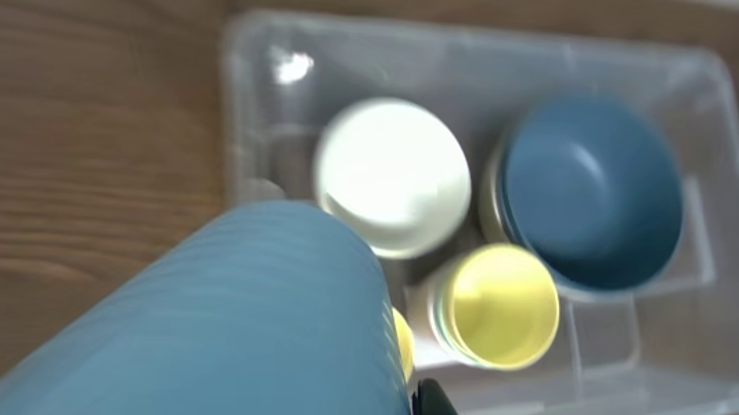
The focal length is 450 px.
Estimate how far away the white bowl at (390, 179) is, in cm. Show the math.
Physical size ≈ 12.5 cm
Edges: (331, 121), (457, 228)
Size in the image = √((457 − 331)² + (228 − 121)²) = 165 px
Depth = focal length × physical size ÷ size in the image = 450 × 12.5 ÷ 165 = 34.1 cm
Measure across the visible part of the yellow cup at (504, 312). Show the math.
Physical size ≈ 8.0 cm
Edges: (456, 265), (545, 353)
Size in the image = √((545 − 456)² + (353 − 265)²) = 125 px
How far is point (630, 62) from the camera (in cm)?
35.1
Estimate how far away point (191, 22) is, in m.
0.394
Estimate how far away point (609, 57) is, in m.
0.342
